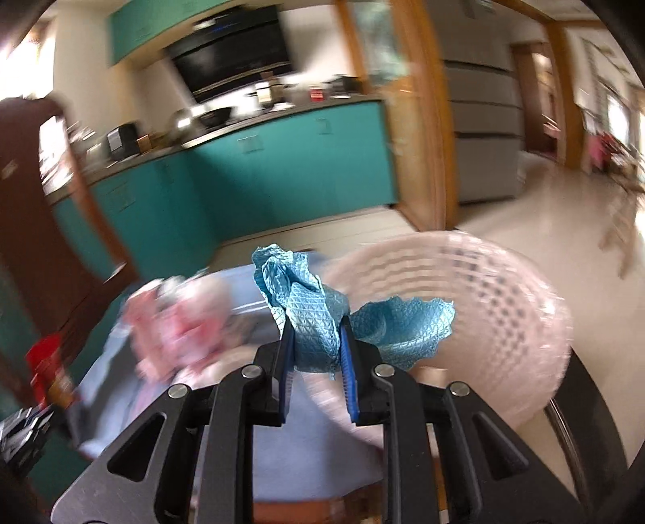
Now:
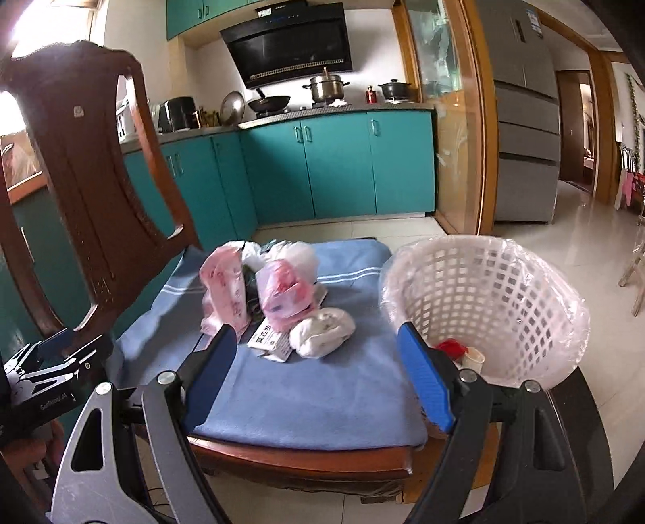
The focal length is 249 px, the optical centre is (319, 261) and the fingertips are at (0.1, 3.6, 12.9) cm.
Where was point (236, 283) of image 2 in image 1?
[155, 326]
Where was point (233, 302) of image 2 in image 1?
[157, 346]
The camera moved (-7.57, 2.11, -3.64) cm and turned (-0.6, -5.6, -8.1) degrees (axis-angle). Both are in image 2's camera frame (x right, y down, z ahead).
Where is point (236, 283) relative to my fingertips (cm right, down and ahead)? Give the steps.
Match in image 1: (155, 326)
Lens distortion: too large to triangulate
Depth by eye ≈ 31.3 cm
Right of the camera ≈ -10.9 cm
Down from the camera ≈ 2.8 cm
From the fingertips = (right, down, depth) - fingertips = (-10.9, 2.8, 31.3) - (0.1, 3.6, 12.9) = (-11.0, -0.8, 18.4) cm
Would closing now pinch that exact spot? no
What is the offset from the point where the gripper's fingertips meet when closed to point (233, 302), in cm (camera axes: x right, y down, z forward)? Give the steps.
Match in image 1: (157, 346)
Lens distortion: too large to triangulate
Depth by eye ≈ 31.1 cm
Right of the camera ≈ -11.4 cm
Down from the camera ≈ 5.3 cm
From the fingertips = (right, down, depth) - fingertips = (-11.4, 5.3, 31.1) - (0.1, 3.6, 12.9) = (-11.5, 1.7, 18.2) cm
Would closing now pinch that exact spot? no
